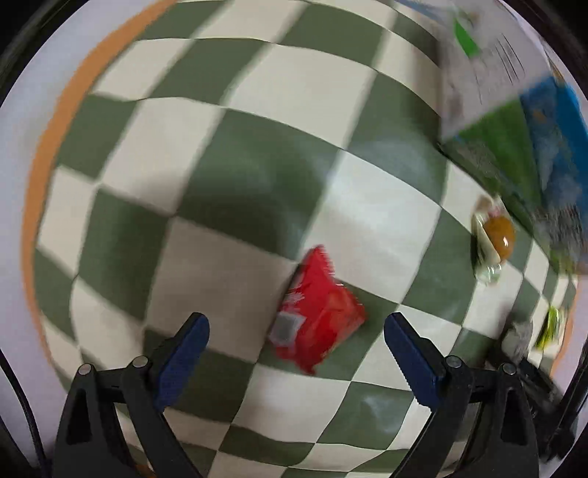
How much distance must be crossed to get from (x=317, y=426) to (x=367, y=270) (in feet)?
0.426

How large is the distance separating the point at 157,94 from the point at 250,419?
0.810 ft

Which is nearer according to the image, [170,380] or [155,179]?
[170,380]

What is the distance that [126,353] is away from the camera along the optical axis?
4.52 inches

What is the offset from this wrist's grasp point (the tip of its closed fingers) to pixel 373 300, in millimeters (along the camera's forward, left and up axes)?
(2, -49, -1)

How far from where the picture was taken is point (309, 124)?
12.1 centimetres

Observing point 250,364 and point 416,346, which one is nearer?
point 416,346

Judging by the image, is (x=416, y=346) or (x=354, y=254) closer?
(x=416, y=346)

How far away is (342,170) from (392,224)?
4.5 cm

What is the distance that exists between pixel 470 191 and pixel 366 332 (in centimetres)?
13.4

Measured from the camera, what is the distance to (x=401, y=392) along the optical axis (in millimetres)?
139

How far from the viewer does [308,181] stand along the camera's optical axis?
124mm

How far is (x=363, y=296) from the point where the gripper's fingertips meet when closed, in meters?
0.042

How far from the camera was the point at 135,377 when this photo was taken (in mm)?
51

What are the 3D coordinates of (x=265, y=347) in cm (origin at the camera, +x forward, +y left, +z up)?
(12.7, 1.9, -6.4)

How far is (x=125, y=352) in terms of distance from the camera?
115mm

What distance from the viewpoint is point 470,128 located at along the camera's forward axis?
9.4cm

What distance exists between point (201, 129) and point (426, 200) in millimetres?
149

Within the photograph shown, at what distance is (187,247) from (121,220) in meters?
0.053

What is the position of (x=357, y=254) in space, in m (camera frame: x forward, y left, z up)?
(0.129, -0.036, -0.006)

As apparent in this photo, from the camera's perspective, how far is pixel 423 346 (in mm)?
72

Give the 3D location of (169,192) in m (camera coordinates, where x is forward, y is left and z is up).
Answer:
(0.116, 0.075, 0.031)

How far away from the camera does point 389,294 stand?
0.436 ft

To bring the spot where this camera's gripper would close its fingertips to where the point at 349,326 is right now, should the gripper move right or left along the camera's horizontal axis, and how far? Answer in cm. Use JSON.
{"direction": "right", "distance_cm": 3.0}

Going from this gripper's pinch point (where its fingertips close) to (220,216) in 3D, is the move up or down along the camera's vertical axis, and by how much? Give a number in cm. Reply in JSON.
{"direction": "up", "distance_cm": 5.0}
